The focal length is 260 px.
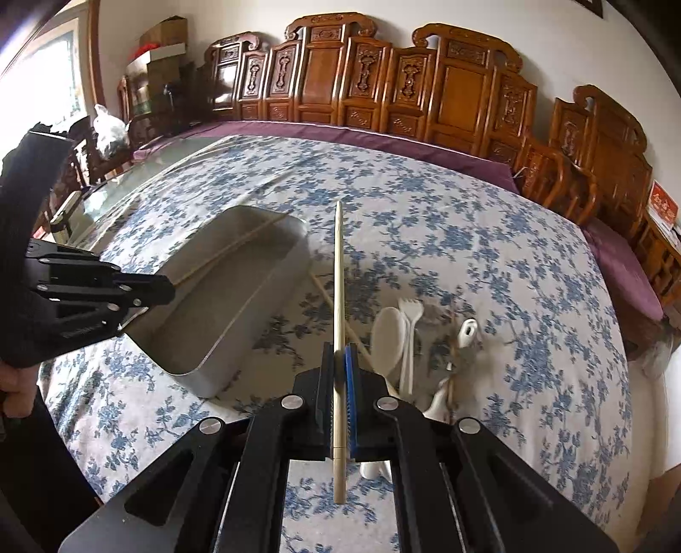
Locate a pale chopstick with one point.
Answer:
(339,272)

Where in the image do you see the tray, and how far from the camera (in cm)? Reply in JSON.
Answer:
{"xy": [273, 294], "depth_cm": 24.1}

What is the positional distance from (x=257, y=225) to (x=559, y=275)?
47.5cm

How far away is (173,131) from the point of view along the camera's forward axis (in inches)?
49.78

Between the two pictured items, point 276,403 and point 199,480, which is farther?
point 276,403

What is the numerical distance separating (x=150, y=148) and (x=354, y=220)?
1493 mm

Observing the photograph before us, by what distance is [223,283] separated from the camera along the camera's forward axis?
11.37 inches

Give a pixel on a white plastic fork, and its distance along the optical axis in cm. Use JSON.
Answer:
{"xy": [412, 319], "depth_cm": 24.3}

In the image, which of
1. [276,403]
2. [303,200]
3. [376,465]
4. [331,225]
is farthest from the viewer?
[303,200]

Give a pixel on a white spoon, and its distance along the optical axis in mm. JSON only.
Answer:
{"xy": [387, 340], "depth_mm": 237}

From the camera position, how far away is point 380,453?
6.7 centimetres

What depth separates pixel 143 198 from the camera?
1.456 ft

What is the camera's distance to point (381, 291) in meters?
0.291

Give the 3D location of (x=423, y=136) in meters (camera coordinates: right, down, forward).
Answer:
(0.394, -0.702, 1.030)

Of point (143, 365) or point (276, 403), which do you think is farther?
point (143, 365)

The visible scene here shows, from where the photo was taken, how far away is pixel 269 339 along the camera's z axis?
0.246 metres

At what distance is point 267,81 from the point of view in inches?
44.71

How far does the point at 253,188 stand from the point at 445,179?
1.311 ft

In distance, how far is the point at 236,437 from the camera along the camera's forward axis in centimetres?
6.8

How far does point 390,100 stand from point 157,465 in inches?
53.41

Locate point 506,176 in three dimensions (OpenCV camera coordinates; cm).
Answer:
(67.1, -44.3, 82.8)
